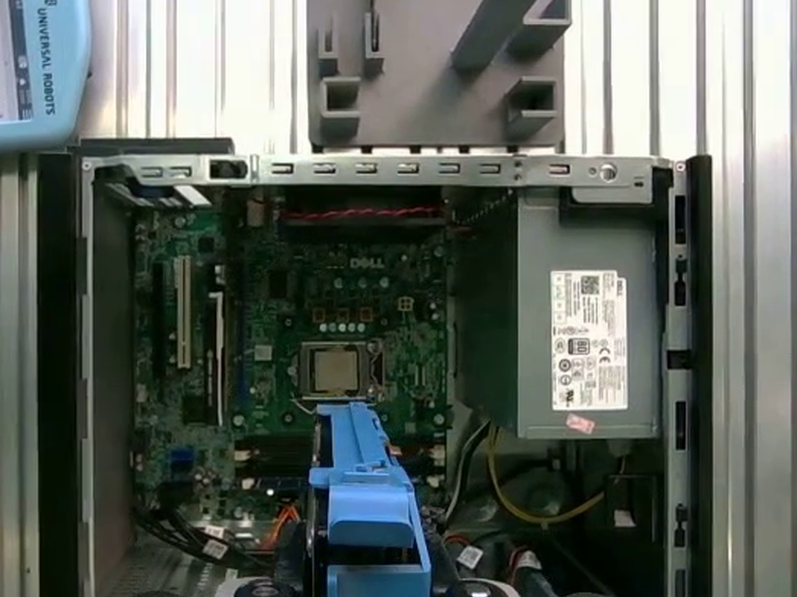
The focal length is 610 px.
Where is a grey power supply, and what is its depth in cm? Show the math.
Location: (567, 322)
Endpoints: (559, 194), (559, 437)
Apparent size = 437 - 194 = 243 px
True size ≈ 13.5 cm
Distance = focal length * true size / apparent size = 610 * 13.5 / 243 = 33.9 cm
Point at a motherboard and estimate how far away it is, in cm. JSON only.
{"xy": [323, 335], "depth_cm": 47.0}
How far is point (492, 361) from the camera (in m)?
0.380
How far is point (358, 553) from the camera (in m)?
0.129
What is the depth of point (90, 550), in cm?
31.7
